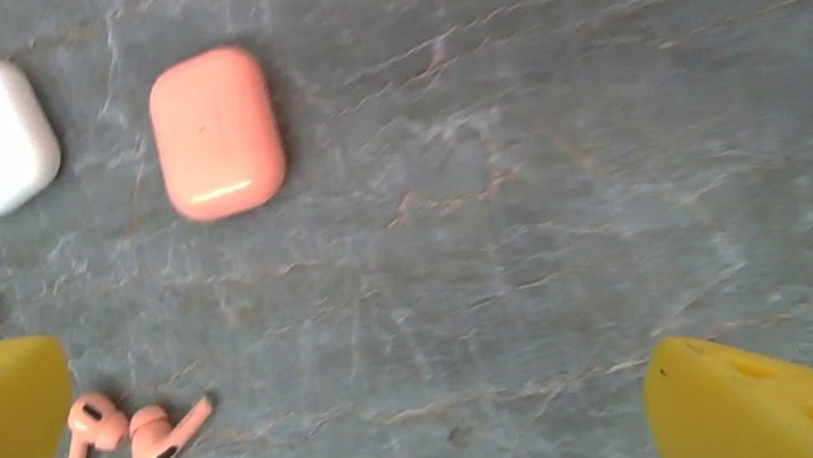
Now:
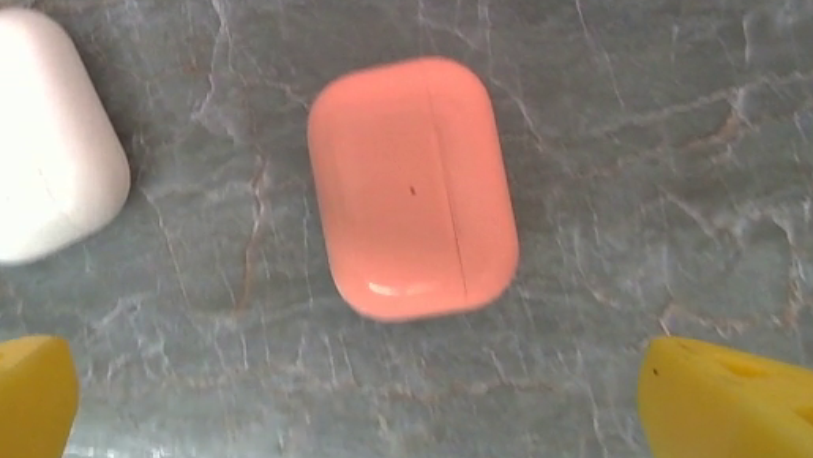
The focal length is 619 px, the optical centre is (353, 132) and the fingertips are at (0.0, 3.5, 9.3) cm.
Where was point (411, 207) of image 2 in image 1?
[206, 140]
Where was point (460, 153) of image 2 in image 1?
[231, 102]
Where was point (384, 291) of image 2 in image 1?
[199, 199]
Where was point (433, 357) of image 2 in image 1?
[251, 252]
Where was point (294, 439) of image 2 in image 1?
[168, 320]
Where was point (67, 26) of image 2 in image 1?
[27, 71]
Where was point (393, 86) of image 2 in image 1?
[193, 68]
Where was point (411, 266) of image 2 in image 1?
[209, 178]
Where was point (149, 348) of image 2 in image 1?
[78, 268]
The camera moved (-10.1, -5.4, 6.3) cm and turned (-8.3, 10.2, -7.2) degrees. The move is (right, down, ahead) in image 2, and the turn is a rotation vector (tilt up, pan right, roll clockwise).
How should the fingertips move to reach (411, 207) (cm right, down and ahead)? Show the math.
In image 1: (206, 140)
Lens distortion: small
With the camera's turn undone = (206, 140) rotated by (8.3, -10.2, 7.2) degrees = (87, 20)
Shift in x = 87 - 411 = -324 px
Pixels from centre = 87 - 353 = -266 px
Depth = (focal length × move right - pixels from centre × move ahead) / shift = (619 × (-10.1) - (-266) × 6.3) / (-324) = (-6251.9 - (-1675.8)) / (-324) = -4576.1 / (-324) = 14.1 cm
Right of the camera = (x - centre x) × depth / focal length = (411 - 353) × 14.1 / 619 = 1.3 cm
Down from the camera = (y - centre y) × depth / focal length = (207 - 132) × 14.1 / 619 = 1.7 cm
Offset = (right, down, depth) - fingertips = (1.3, 1.7, 14.1) - (0.0, 3.5, 9.3) = (1.3, -1.8, 4.8) cm
Would closing now pinch that exact spot? no
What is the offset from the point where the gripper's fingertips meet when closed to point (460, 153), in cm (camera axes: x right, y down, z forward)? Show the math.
In image 1: (231, 102)
Lens distortion: small
With the camera's turn undone = (231, 102) rotated by (8.3, -10.2, 7.2) degrees = (118, -17)
Shift in x = 118 - 460 = -342 px
Pixels from centre = 118 - 353 = -235 px
Depth = (focal length × move right - pixels from centre × move ahead) / shift = (619 × (-10.1) - (-235) × 6.3) / (-342) = (-6251.9 - (-1480.5)) / (-342) = -4771.4 / (-342) = 14.0 cm
Right of the camera = (x - centre x) × depth / focal length = (460 - 353) × 14.0 / 619 = 2.4 cm
Down from the camera = (y - centre y) × depth / focal length = (153 - 132) × 14.0 / 619 = 0.5 cm
Offset = (right, down, depth) - fingertips = (2.4, 0.5, 14.0) - (0.0, 3.5, 9.3) = (2.4, -3.0, 4.7) cm
Would closing now pinch that exact spot? no
